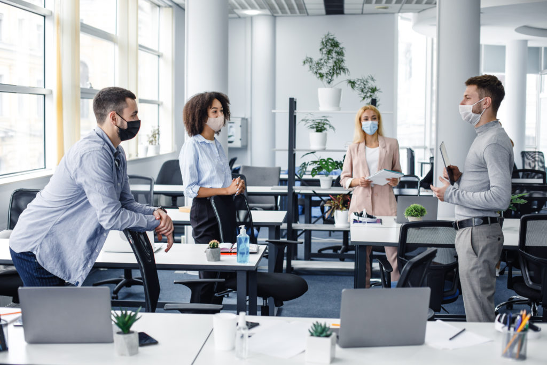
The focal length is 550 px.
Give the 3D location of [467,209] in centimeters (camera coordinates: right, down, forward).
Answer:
(103, 15, 292)

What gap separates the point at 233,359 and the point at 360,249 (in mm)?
2119

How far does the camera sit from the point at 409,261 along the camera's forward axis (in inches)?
81.6

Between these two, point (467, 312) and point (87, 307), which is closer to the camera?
point (87, 307)

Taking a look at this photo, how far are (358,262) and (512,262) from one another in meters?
1.35

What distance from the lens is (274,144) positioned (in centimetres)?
1105

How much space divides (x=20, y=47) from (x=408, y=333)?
4.93 meters

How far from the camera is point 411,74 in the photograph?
1168 cm

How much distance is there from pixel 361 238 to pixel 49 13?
3.96 m

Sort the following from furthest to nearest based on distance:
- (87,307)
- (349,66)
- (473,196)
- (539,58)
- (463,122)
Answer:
(539,58) → (349,66) → (463,122) → (473,196) → (87,307)

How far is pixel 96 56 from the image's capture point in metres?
7.07

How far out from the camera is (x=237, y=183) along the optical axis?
11.4 ft

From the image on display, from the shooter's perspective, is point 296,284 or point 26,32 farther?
point 26,32

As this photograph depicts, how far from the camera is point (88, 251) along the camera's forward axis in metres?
2.44

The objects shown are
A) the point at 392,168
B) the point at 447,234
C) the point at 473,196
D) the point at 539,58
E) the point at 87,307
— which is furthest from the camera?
the point at 539,58

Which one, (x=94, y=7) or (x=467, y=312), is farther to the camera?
(x=94, y=7)

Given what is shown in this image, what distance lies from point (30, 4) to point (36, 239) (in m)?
3.65

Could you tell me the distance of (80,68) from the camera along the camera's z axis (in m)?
6.76

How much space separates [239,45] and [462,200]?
8.86 meters

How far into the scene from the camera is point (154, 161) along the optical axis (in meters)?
8.48

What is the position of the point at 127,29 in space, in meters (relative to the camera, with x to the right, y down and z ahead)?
(-1.95, -2.06, 7.33)

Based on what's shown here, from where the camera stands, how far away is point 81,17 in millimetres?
6613

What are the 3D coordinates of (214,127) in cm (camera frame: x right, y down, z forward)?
(-40, -37, 367)
